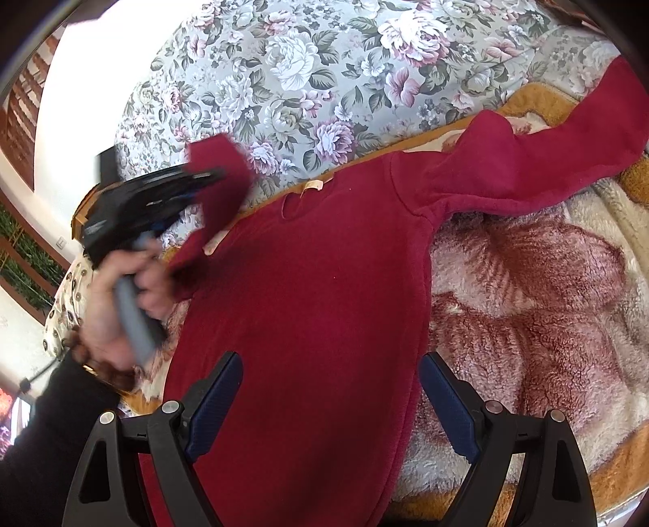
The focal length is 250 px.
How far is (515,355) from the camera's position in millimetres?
103

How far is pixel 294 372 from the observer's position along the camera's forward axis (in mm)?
176

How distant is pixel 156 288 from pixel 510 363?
257mm

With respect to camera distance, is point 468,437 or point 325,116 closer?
point 468,437

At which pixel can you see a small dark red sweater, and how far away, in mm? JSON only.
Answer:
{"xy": [308, 284], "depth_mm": 221}

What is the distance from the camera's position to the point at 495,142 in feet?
0.495

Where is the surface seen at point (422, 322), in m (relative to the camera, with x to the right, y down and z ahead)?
(0.056, 0.020, 0.136)

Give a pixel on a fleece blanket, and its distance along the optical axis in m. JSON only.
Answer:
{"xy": [536, 292], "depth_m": 0.110}

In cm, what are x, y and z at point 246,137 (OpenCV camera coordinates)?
(-16.2, -30.3, 42.1)

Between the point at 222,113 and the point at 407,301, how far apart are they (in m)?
0.543

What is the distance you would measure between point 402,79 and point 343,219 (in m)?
0.279

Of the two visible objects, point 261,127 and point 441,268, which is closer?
point 441,268

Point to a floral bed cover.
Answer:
[308,69]

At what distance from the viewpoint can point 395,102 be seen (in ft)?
1.001

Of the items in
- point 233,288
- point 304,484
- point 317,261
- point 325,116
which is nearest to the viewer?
point 304,484

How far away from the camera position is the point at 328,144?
38.8cm

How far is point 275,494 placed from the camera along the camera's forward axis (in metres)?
0.125

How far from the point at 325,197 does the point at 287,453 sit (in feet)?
0.956

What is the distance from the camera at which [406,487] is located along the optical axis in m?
0.099

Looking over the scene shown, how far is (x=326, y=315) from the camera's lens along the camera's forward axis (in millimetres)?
188
